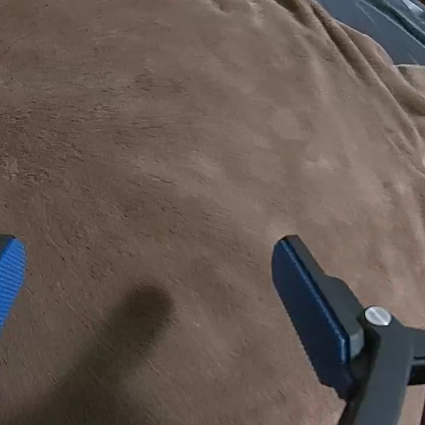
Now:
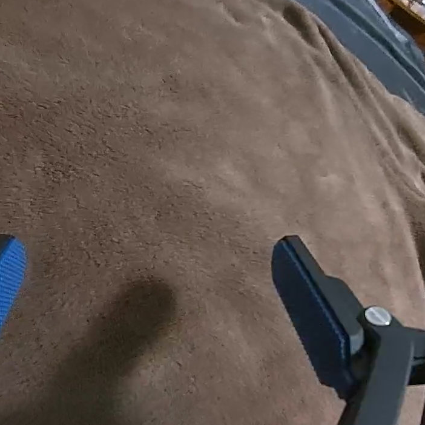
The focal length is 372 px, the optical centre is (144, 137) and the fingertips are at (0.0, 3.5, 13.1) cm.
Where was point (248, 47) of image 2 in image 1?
[231, 35]
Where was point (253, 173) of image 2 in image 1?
[230, 164]
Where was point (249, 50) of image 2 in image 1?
[232, 38]
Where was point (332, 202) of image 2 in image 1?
[322, 187]
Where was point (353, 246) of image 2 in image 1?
[345, 231]
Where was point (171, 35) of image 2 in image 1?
[146, 33]
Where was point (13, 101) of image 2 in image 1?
out of view
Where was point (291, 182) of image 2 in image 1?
[274, 170]
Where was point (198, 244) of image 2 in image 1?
[168, 238]
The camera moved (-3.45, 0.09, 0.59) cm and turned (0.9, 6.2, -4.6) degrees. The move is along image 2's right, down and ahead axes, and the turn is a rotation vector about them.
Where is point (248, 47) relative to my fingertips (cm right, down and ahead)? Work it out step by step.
Same point in image 1: (231, 35)
Lens distortion: small
Without the rotation = (231, 35) rotated by (-0.9, -6.2, 4.6) degrees = (197, 49)
Disparity in x = 197 - 248 = -51 px
Pixels from centre = 197 - 144 = 53 px
Depth = (focal length * move right - pixels from centre * move ahead) / disparity = (372 * (-3.45) - 53 * 0.59) / (-51) = (-1283.4 - 31.27) / (-51) = -1314.67 / (-51) = 25.8 cm
Right of the camera ≈ 7.6 cm
Down from the camera ≈ -6.6 cm
Offset = (right, down, depth) - fingertips = (7.6, -6.6, 25.8) - (0.0, 3.5, 13.1) = (7.6, -10.1, 12.7) cm
Is that point where the fingertips would close? no
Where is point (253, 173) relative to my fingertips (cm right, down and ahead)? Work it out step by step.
Same point in image 1: (230, 164)
Lens distortion: small
Without the rotation = (230, 164) rotated by (-0.9, -6.2, 4.6) degrees = (186, 174)
Disparity in x = 186 - 253 = -67 px
Pixels from centre = 186 - 144 = 42 px
Depth = (focal length * move right - pixels from centre * move ahead) / disparity = (372 * (-3.45) - 42 * 0.59) / (-67) = (-1283.4 - 24.78) / (-67) = -1308.18 / (-67) = 19.5 cm
Right of the camera ≈ 5.9 cm
Down from the camera ≈ 1.9 cm
Offset = (right, down, depth) - fingertips = (5.9, 1.9, 19.5) - (0.0, 3.5, 13.1) = (5.9, -1.6, 6.4) cm
Is that point where the fingertips would close? no
